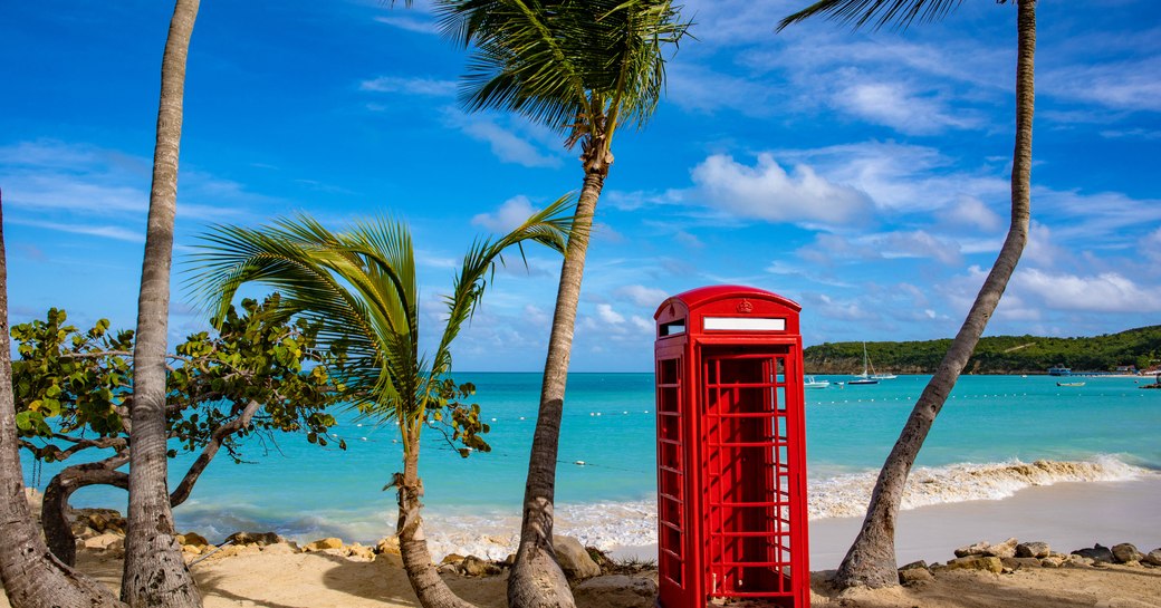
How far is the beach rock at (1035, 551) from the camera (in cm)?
859.4
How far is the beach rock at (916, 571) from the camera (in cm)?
735.9
